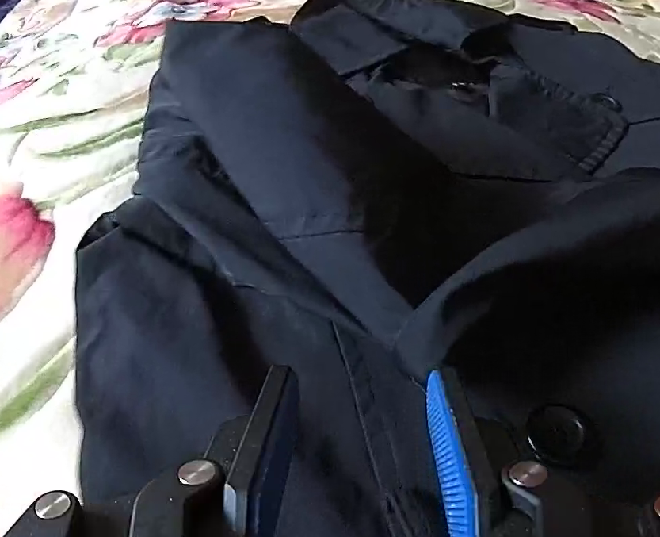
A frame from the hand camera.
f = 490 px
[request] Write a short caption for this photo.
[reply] A gripper reaches over a dark garment laid on flowery fabric.
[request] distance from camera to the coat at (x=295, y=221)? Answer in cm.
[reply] 16.6cm
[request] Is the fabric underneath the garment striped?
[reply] No, the fabric underneath has a floral pattern.
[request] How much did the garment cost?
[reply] The photo can't show that.
